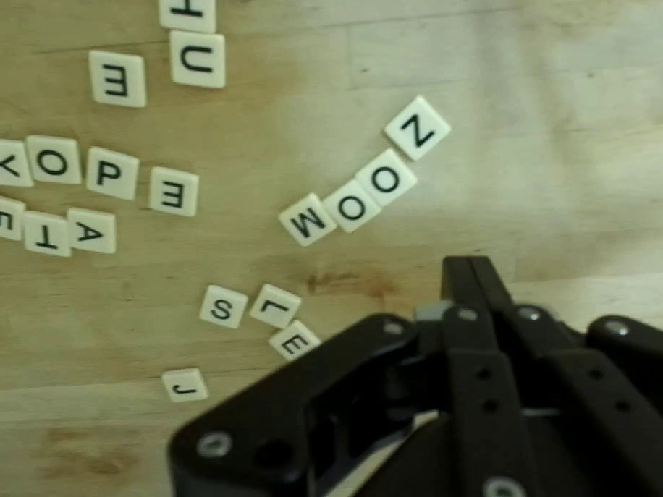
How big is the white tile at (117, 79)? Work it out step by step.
Physical span ≈ 2.0 cm
Opposite edges: (90, 79), (145, 79)
Span in pixels = 145 - 90 = 55 px
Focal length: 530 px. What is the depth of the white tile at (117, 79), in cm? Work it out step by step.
Distance from the camera = focal length · physical span / span in pixels = 530 · 2.0 / 55 = 19.3 cm
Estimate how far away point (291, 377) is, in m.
0.103
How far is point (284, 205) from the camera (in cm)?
22.4
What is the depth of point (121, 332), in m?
0.259
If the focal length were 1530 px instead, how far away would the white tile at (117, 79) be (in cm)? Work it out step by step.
Distance from the camera = focal length · physical span / span in pixels = 1530 · 2.0 / 55 = 55.6 cm
